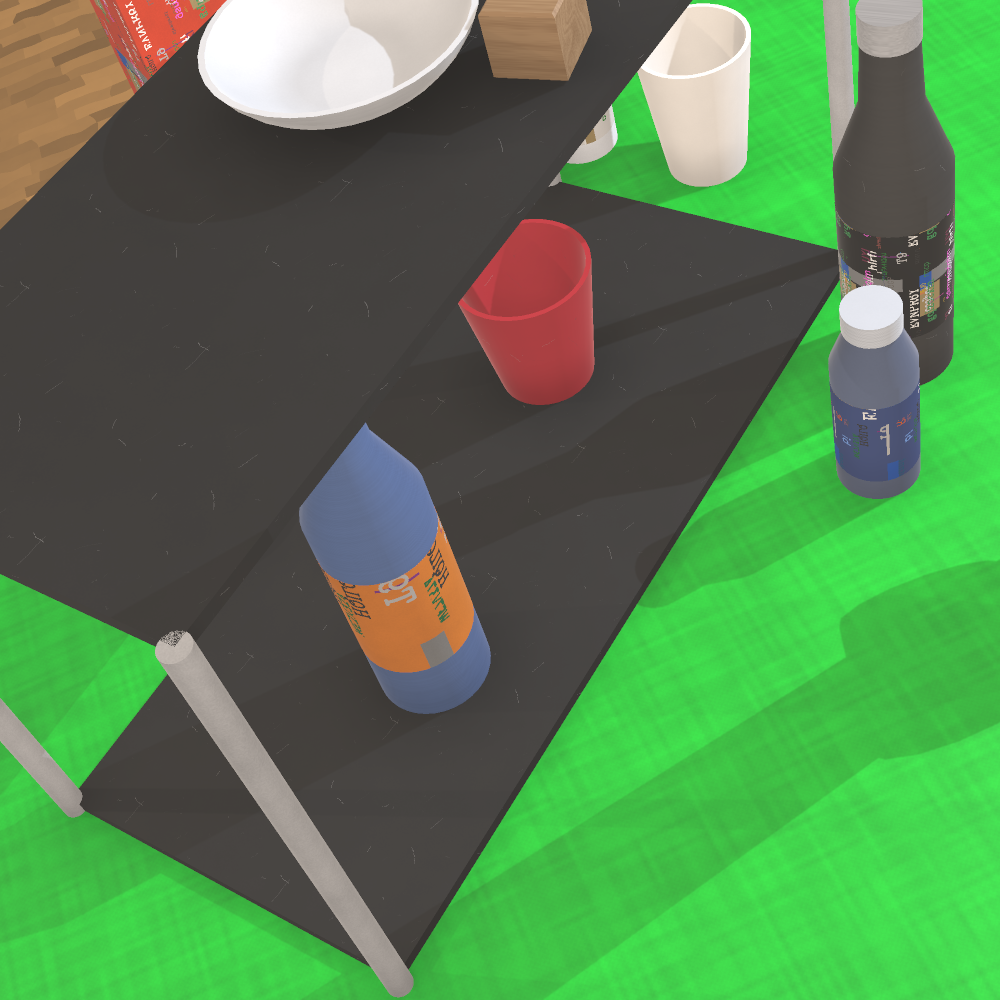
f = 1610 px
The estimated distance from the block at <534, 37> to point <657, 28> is 0.06 m.
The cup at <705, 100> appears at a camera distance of 0.97 m.
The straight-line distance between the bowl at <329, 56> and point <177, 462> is 0.22 m.
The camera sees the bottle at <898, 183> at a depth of 0.79 m.
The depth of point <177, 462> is 0.58 m.
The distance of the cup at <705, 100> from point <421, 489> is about 0.37 m.
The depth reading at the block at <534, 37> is 0.65 m.
